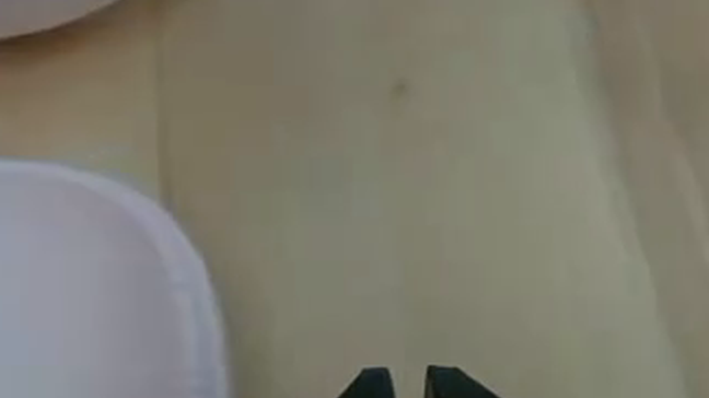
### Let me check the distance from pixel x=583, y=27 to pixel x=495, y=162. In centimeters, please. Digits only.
4.0

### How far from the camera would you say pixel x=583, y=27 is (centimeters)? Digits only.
15.8

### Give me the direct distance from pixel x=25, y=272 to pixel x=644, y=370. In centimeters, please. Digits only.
10.9

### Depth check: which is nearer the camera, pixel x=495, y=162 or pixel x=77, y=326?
pixel x=77, y=326

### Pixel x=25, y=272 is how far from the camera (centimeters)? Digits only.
11.1

